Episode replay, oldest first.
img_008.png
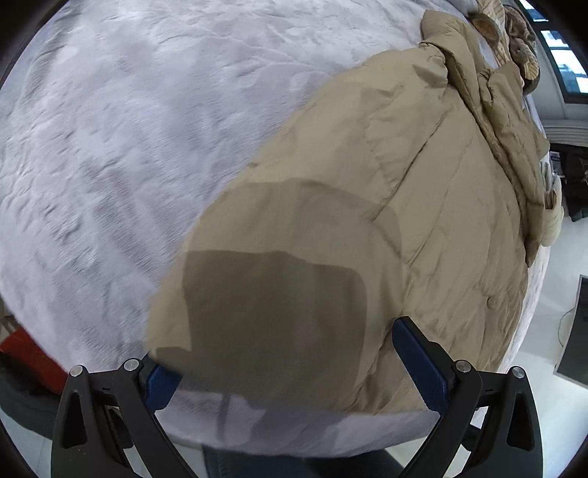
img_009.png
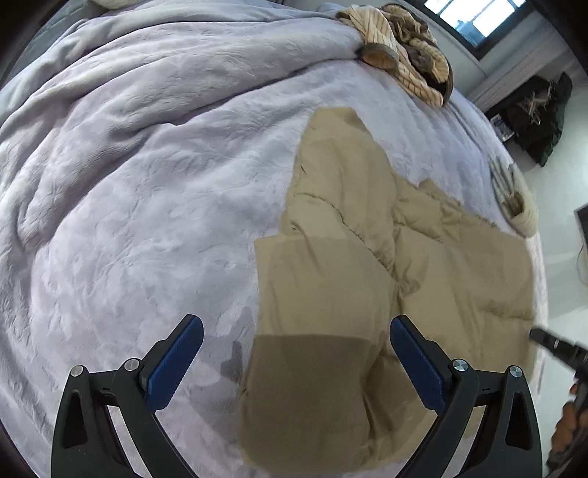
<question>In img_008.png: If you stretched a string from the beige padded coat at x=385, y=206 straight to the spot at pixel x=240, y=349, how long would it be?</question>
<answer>roughly 4.1 inches</answer>
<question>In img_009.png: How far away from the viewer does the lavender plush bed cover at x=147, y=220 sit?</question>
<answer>roughly 7.1 inches</answer>
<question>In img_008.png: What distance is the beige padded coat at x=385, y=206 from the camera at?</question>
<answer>roughly 4.6 inches</answer>
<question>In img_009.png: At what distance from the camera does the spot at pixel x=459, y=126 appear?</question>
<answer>roughly 22.0 inches</answer>
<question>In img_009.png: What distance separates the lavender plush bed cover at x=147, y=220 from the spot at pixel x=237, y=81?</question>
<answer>roughly 8.8 inches</answer>
